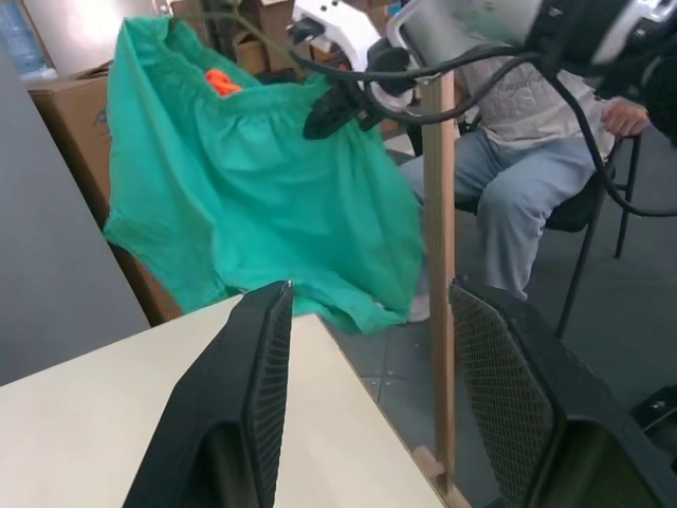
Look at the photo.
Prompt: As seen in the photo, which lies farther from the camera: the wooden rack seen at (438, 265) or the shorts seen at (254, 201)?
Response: wooden rack

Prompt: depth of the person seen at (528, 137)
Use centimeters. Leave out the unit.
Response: 97.2

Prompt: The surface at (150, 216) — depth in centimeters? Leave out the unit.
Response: 44.4

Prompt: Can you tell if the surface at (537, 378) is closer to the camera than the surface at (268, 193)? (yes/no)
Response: Yes

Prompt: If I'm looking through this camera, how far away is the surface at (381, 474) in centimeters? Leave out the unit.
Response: 25.7

